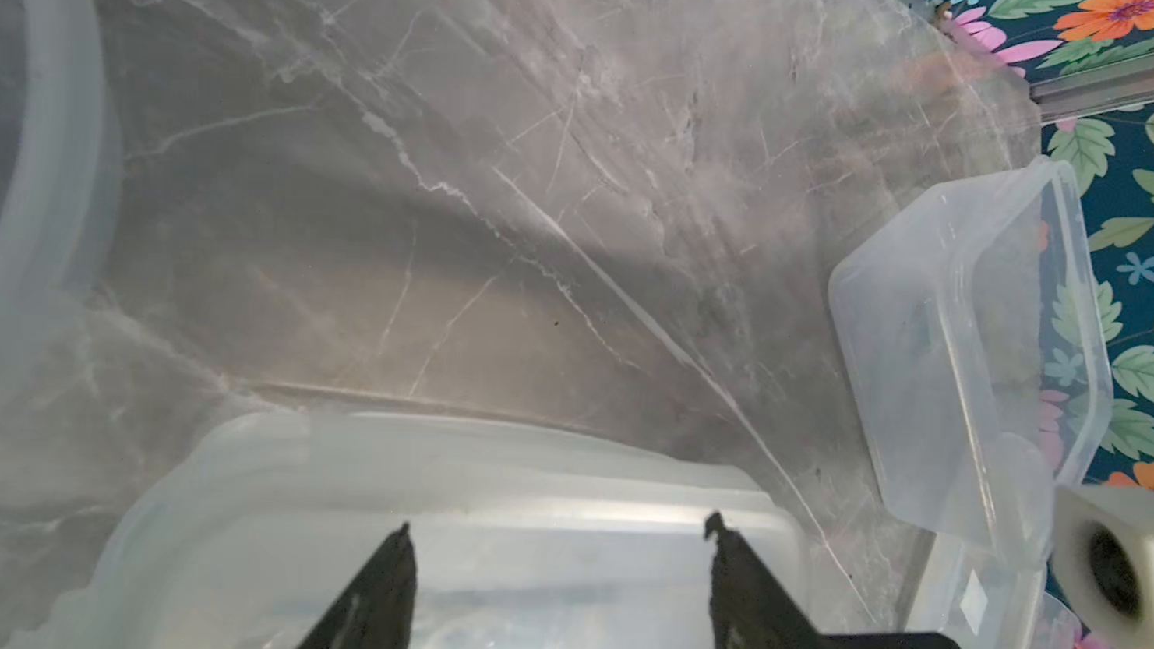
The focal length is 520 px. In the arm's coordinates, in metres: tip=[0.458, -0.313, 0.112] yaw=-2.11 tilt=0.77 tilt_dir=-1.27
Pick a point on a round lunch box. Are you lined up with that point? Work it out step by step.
Round lunch box: pixel (68, 58)
Spot straight below the gripper: (425, 446)
Offset right in the picture ≈ -0.091 m
Offset up in the picture ≈ 0.101 m
Picture right, in the arm's axes = (cos(yaw), sin(yaw)) = (cos(-2.11), sin(-2.11)) = (-0.513, -0.858)
Picture up, in the arm's axes = (-sin(yaw), cos(yaw)) = (0.858, -0.513)
Move = offset right × picture right + offset up × picture up = -0.091 × (-0.513, -0.858) + 0.101 × (0.858, -0.513) = (0.133, 0.026) m
New position = tip + move = (0.458, -0.313) + (0.133, 0.026) = (0.591, -0.287) m
Length of the move = √(0.133² + 0.026²) = 0.136 m
Lined up (within 0.02 m)? 0.136 ≥ 0.02, so no
